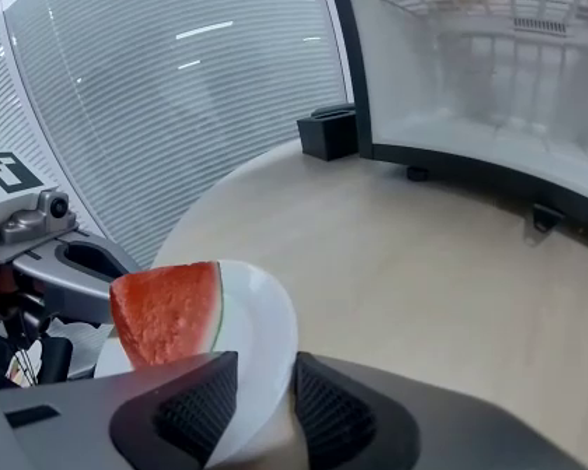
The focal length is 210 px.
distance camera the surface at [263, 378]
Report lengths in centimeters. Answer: The depth is 11.0 cm.
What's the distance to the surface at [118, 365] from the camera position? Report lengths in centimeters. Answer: The camera is 10.9 cm from the surface at [118, 365].
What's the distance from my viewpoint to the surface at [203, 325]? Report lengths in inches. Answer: Somewhere near 4.5 in.
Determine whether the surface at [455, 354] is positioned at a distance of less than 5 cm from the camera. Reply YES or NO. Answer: NO
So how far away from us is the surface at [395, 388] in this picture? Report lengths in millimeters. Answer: Approximately 65 mm.
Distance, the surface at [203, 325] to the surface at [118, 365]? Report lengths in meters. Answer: Best guess: 0.086 m.
